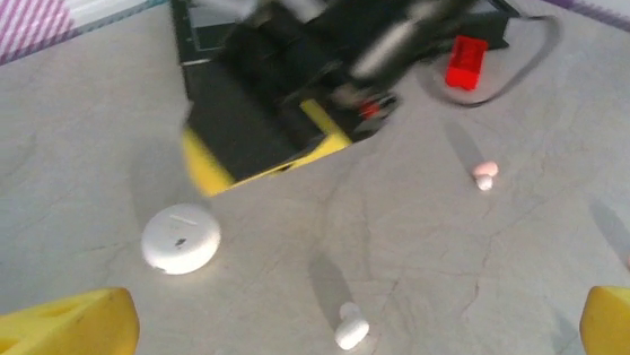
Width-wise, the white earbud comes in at 1.7 centimeters.
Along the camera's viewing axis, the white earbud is 25.6 centimeters out.
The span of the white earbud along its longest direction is 2.6 centimeters.
